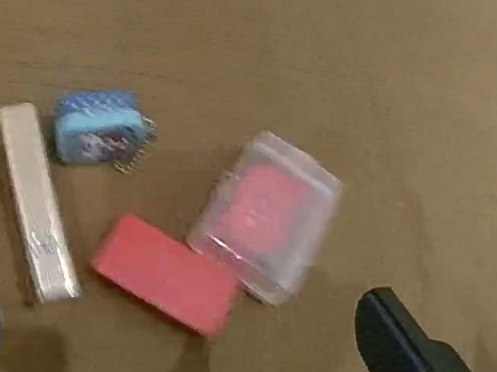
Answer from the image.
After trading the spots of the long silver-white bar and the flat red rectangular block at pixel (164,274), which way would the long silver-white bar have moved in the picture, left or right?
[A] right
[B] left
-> [A]
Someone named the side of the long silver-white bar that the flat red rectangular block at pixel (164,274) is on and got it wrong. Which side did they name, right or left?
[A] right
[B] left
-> [B]
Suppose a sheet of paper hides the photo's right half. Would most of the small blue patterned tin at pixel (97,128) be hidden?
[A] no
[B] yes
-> [A]
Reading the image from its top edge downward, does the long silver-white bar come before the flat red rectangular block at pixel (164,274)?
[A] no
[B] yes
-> [B]
